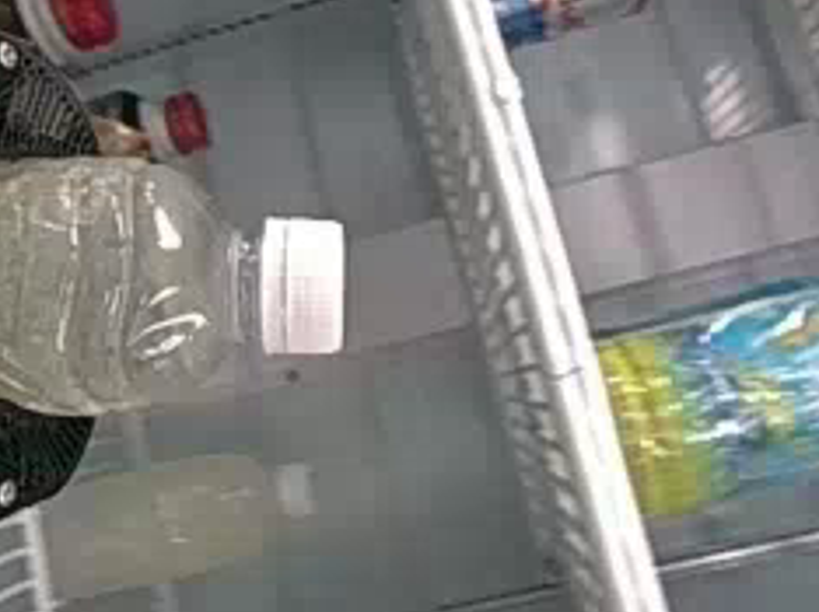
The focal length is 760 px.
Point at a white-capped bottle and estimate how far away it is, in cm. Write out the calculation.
Position in the image: (64, 285)
Opposite edges: (26, 162), (26, 403)
Apparent size = 403 - 162 = 241 px
True size ≈ 4.7 cm
Depth = focal length · true size / apparent size = 760 · 4.7 / 241 = 14.8 cm
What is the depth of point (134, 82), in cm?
64.6
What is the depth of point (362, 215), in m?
0.609
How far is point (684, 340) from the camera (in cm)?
26.4
